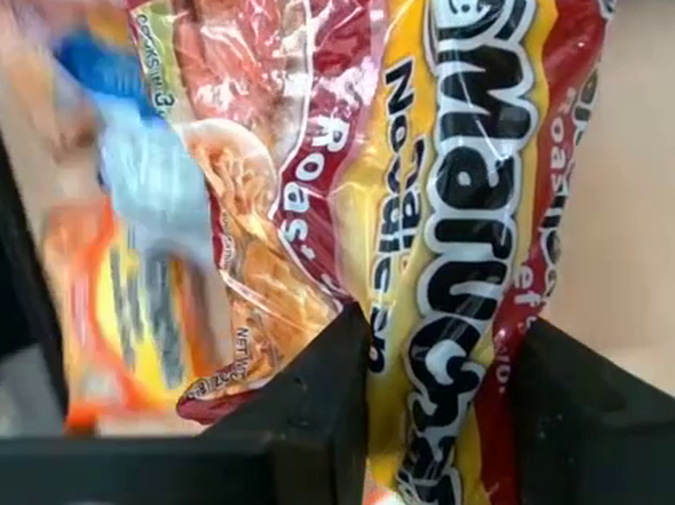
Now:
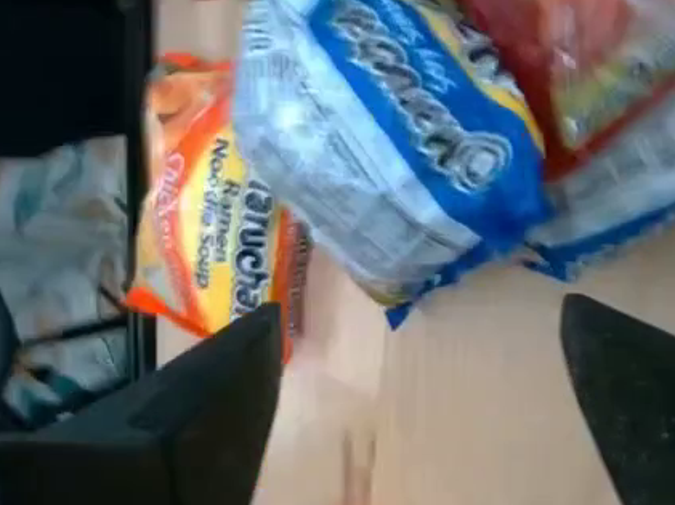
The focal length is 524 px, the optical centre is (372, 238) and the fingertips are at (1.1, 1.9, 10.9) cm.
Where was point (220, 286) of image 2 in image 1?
[147, 360]
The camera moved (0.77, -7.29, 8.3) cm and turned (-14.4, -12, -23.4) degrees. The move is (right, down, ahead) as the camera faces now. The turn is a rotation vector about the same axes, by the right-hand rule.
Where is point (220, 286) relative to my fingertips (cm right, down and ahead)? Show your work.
Same point in image 1: (147, 360)
Lens distortion: small
With the camera's turn undone = (147, 360) rotated by (14.4, 12, 23.4) degrees = (265, 155)
Shift in y = 155 - 286 = -131 px
Pixels from centre = 155 - 238 = -83 px
Depth = (focal length * move down - pixels from centre * move ahead) / shift = (524 * (-7.29) - (-83) * 8.3) / (-131) = (-3819.96 - (-688.9)) / (-131) = -3131.06 / (-131) = 23.9 cm
Right of the camera = (x - centre x) * depth / focal length = (220 - 372) * 23.9 / 524 = -6.9 cm
Down from the camera = (y - centre y) * depth / focal length = (286 - 238) * 23.9 / 524 = 2.2 cm
From the fingertips = (right, down, depth) - fingertips = (-6.9, 2.2, 23.9) - (1.1, 1.9, 10.9) = (-8.0, 0.3, 13.0) cm
If I closed now, would that point be between the fingertips? no
